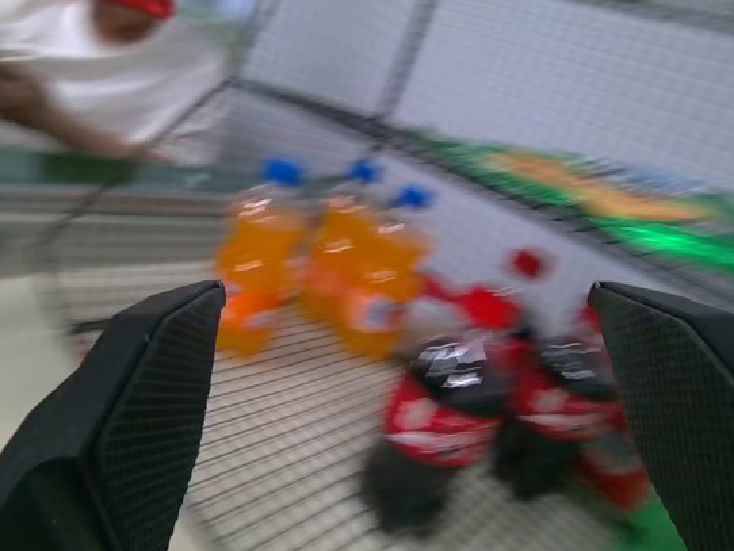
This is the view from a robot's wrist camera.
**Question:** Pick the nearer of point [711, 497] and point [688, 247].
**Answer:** point [711, 497]

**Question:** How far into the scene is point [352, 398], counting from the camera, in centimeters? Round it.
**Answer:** 43 centimetres

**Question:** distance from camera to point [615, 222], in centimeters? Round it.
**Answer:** 22 centimetres

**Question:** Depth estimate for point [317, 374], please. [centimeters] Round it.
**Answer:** 45 centimetres

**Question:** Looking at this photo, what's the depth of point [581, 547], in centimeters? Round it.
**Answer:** 37 centimetres

